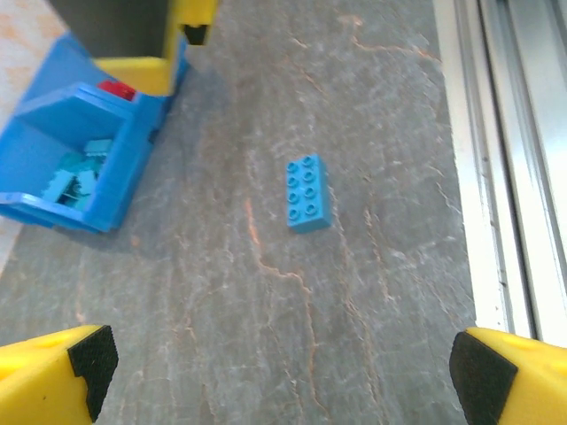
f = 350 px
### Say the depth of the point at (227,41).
Somewhere near 508 mm.

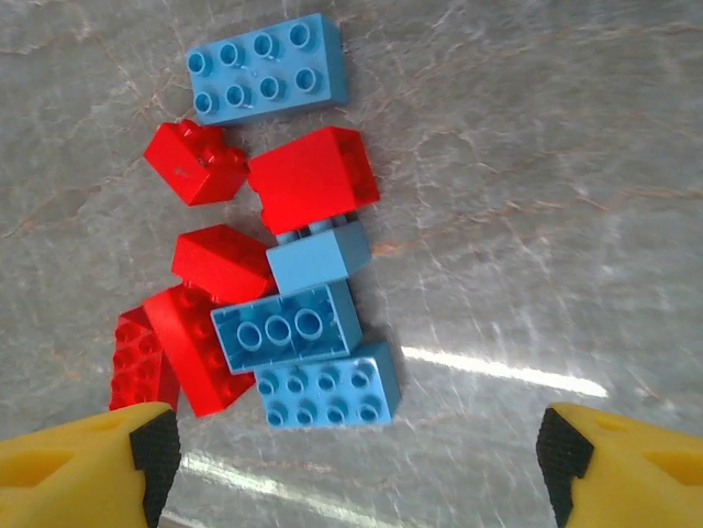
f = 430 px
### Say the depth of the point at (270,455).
Somewhere near 239 mm.

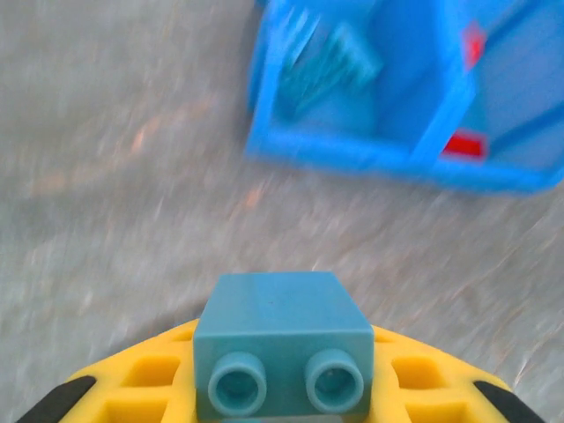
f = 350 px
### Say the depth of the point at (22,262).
Somewhere near 259 mm.

